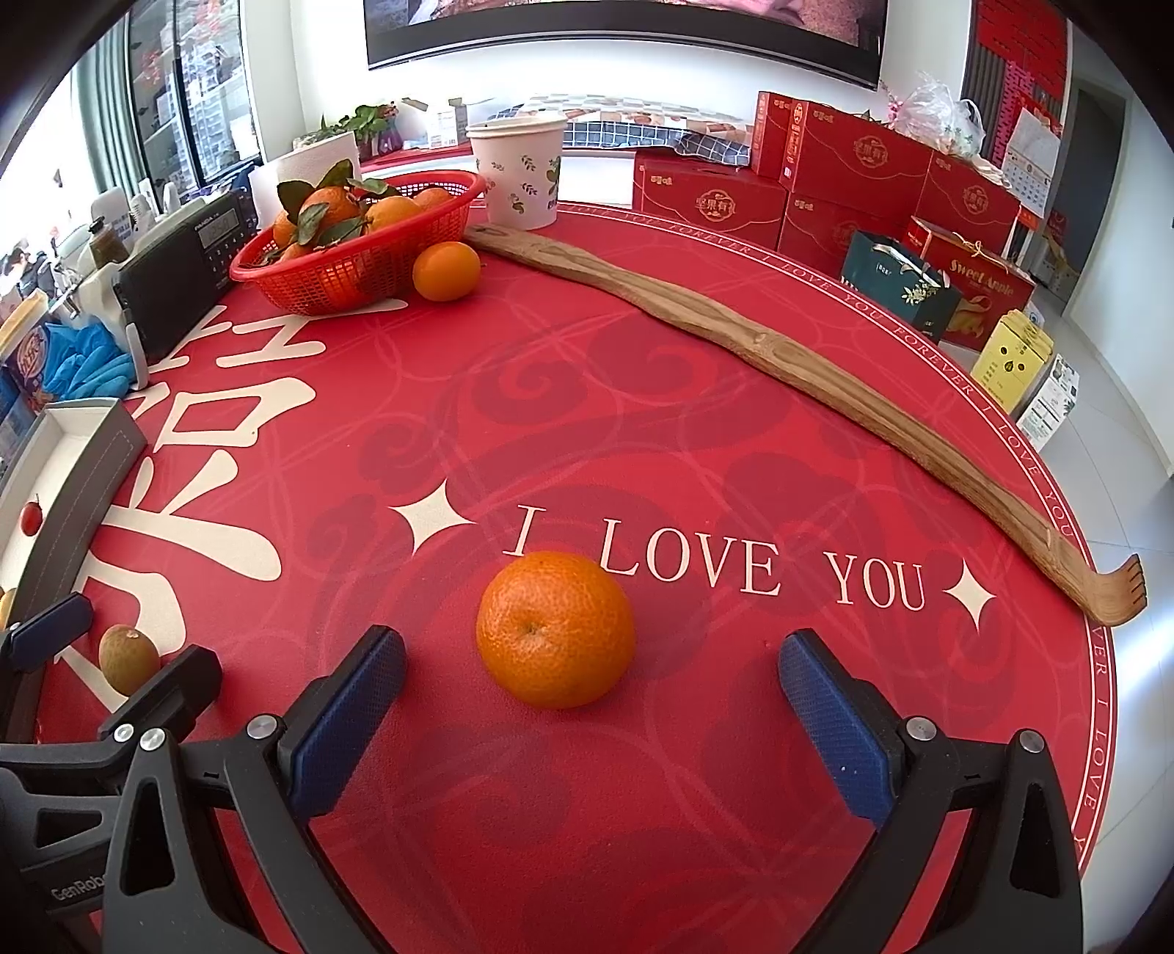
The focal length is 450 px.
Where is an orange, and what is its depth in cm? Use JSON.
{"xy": [556, 634], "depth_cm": 8.4}
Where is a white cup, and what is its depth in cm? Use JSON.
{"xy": [519, 150], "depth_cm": 22.3}
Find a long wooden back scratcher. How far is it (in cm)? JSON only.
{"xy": [654, 299], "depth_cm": 19.9}
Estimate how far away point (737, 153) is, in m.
1.022
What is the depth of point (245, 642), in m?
0.107
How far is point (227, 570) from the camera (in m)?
0.121
